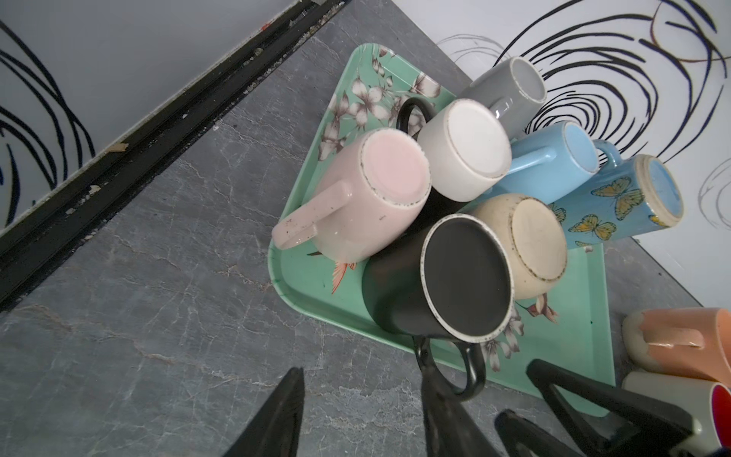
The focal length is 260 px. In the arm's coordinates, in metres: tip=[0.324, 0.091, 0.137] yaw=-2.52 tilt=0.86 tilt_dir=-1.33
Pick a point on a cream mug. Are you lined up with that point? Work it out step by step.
Cream mug: at (530, 245)
Going straight down, the gripper lands at: (295, 347)
Offset right in the picture ≈ 0.161 m
Offset up in the picture ≈ 0.072 m
Picture right, in the arm's axes = (cos(yaw), sin(yaw)) = (cos(-2.52), sin(-2.52)) = (-0.813, -0.582)
Picture up, in the arm's axes = (-sin(yaw), cos(yaw)) = (0.582, -0.813)
Move = offset right × picture right + offset up × picture up = 0.161 × (-0.813, -0.582) + 0.072 × (0.582, -0.813) = (-0.089, -0.152) m
Target = tip + move = (0.324, 0.091) + (-0.089, -0.152) = (0.235, -0.061) m
Distance to move = √((-0.089)² + (-0.152)²) = 0.176 m
Lined up (within 0.02 m)? 0.176 ≥ 0.02, so no
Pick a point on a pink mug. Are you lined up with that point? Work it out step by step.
Pink mug: at (367, 198)
Going straight down, the gripper lands at: (295, 347)
Offset right in the picture ≈ 0.018 m
Offset up in the picture ≈ 0.084 m
Picture right, in the arm's axes = (cos(yaw), sin(yaw)) = (cos(-2.52), sin(-2.52)) = (-0.813, -0.582)
Picture up, in the arm's axes = (-sin(yaw), cos(yaw)) = (0.582, -0.813)
Move = offset right × picture right + offset up × picture up = 0.018 × (-0.813, -0.582) + 0.084 × (0.582, -0.813) = (0.034, -0.079) m
Target = tip + move = (0.324, 0.091) + (0.034, -0.079) = (0.358, 0.012) m
Distance to move = √(0.034² + (-0.079)²) = 0.086 m
Lined up (within 0.02 m)? 0.086 ≥ 0.02, so no
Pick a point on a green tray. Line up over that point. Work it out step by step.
Green tray: at (308, 285)
Going straight down, the gripper lands at: (295, 347)
Offset right in the picture ≈ 0.008 m
Offset up in the picture ≈ 0.047 m
Picture right, in the arm's axes = (cos(yaw), sin(yaw)) = (cos(-2.52), sin(-2.52)) = (-0.813, -0.582)
Picture up, in the arm's axes = (-sin(yaw), cos(yaw)) = (0.582, -0.813)
Move = offset right × picture right + offset up × picture up = 0.008 × (-0.813, -0.582) + 0.047 × (0.582, -0.813) = (0.021, -0.043) m
Target = tip + move = (0.324, 0.091) + (0.021, -0.043) = (0.345, 0.048) m
Distance to move = √(0.021² + (-0.043)²) = 0.048 m
Lined up before the move (within 0.02 m)? 0.048 ≥ 0.02, so no
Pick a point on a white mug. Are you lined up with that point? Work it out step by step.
White mug: at (463, 151)
Going straight down, the gripper lands at: (295, 347)
Offset right in the picture ≈ 0.094 m
Offset up in the picture ≈ 0.131 m
Picture right, in the arm's axes = (cos(yaw), sin(yaw)) = (cos(-2.52), sin(-2.52)) = (-0.813, -0.582)
Picture up, in the arm's axes = (-sin(yaw), cos(yaw)) = (0.582, -0.813)
Move = offset right × picture right + offset up × picture up = 0.094 × (-0.813, -0.582) + 0.131 × (0.582, -0.813) = (0.000, -0.161) m
Target = tip + move = (0.324, 0.091) + (0.000, -0.161) = (0.324, -0.070) m
Distance to move = √(0.000² + (-0.161)²) = 0.161 m
Lined up (within 0.02 m)? 0.161 ≥ 0.02, so no
